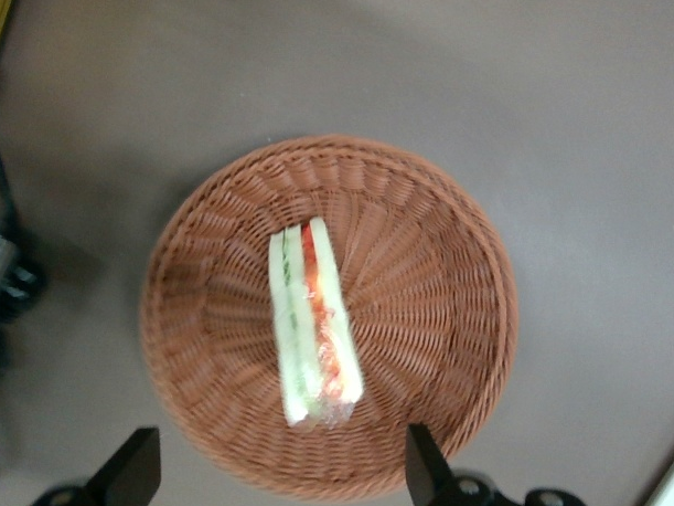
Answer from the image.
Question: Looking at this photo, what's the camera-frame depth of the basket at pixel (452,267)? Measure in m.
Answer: 0.359 m.

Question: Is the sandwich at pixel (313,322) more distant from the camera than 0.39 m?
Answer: No.

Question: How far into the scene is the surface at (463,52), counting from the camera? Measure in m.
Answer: 0.358 m.

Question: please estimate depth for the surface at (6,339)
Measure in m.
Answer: 0.386 m.

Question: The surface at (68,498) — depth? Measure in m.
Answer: 0.096 m.

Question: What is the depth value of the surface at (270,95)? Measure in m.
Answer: 0.360 m.

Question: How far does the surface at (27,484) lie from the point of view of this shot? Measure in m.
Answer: 0.404 m.

